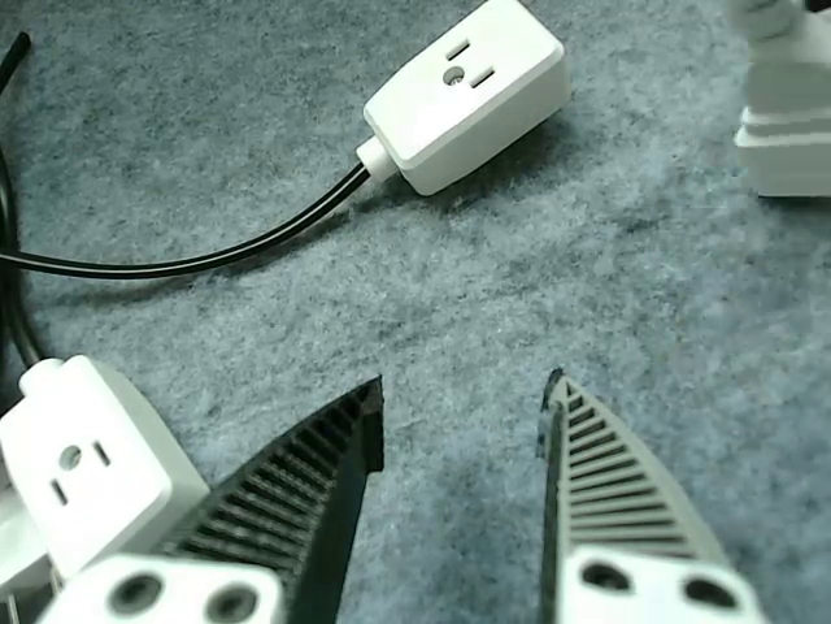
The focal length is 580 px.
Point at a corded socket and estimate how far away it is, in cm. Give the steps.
Pixel: (468, 92)
Opposite edges: (390, 152), (551, 34)
Span in the image = √((551 - 390)² + (152 - 34)²) = 200 px
Actual span ≈ 4.8 cm
Depth = focal length · actual span / span in the image = 580 · 4.8 / 200 = 13.9 cm
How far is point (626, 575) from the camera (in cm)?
7.7
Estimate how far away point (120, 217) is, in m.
0.179
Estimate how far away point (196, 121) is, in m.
0.189
